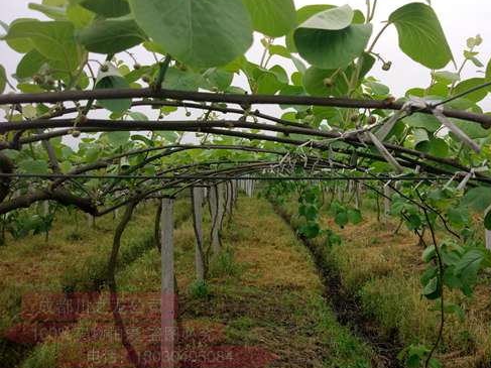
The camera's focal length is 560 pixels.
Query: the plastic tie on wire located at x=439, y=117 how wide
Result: The plastic tie on wire located at x=439, y=117: about 1.4 cm.
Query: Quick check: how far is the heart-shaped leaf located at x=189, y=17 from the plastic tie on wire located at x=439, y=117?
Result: ~28.2 cm
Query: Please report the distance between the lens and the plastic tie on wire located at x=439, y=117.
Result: Roughly 60.8 cm from the viewpoint.
